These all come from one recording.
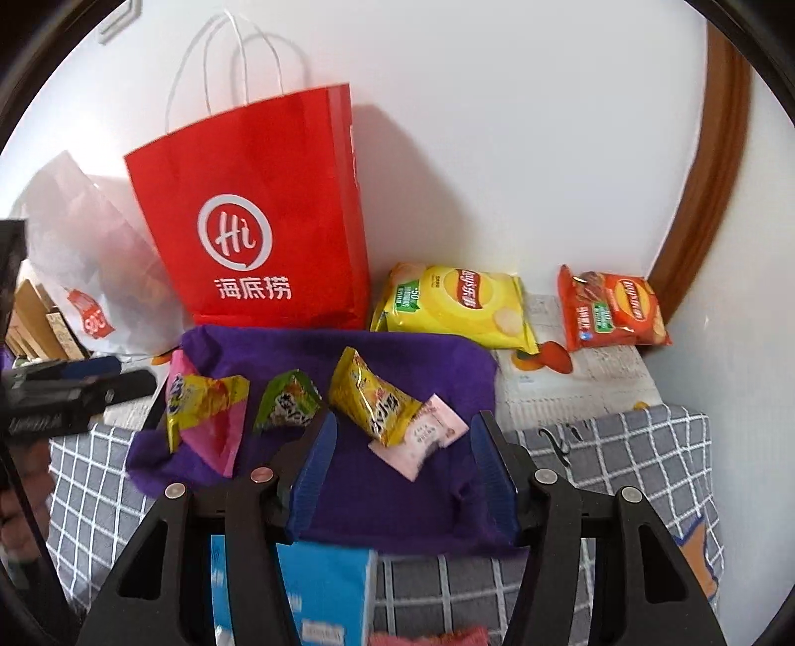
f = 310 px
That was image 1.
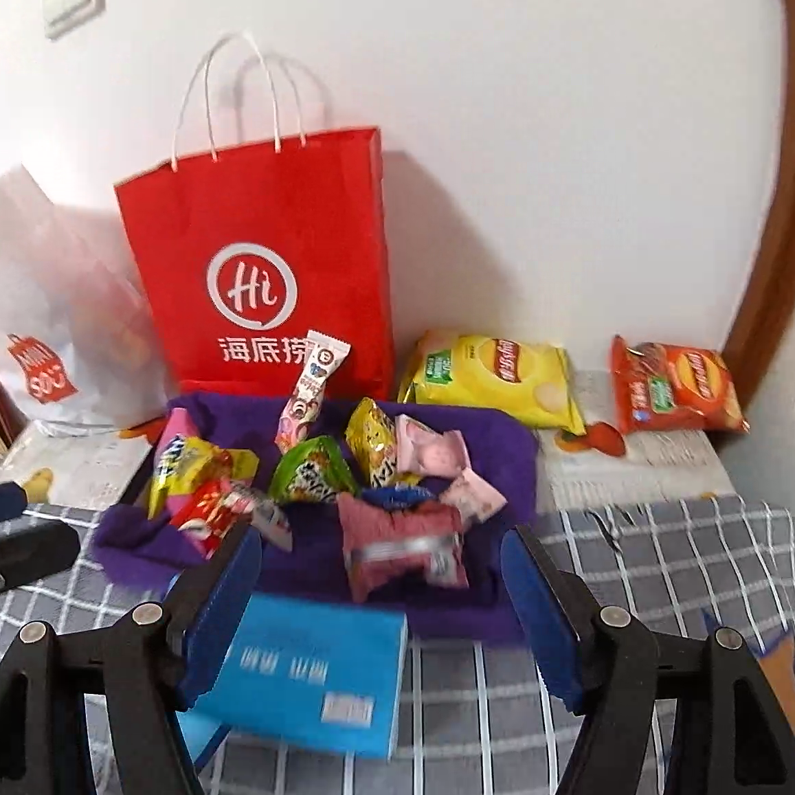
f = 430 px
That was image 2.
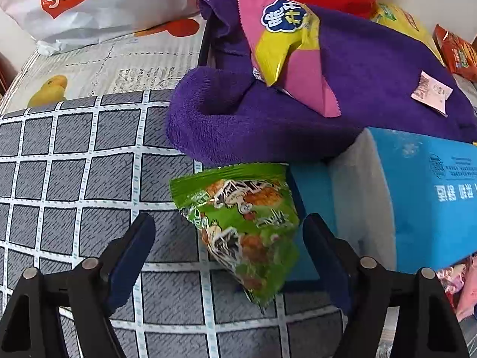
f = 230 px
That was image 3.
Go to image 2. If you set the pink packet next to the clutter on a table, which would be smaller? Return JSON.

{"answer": "pink packet"}

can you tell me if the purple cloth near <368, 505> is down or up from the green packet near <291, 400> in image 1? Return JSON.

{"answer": "down"}

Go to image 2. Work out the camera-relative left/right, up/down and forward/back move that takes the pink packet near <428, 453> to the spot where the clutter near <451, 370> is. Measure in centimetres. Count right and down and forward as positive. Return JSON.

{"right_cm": 3, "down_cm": -8, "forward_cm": 6}

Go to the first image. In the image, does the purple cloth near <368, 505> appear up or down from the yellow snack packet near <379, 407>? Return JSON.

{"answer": "down"}

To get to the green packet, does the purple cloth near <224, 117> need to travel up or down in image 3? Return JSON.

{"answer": "down"}

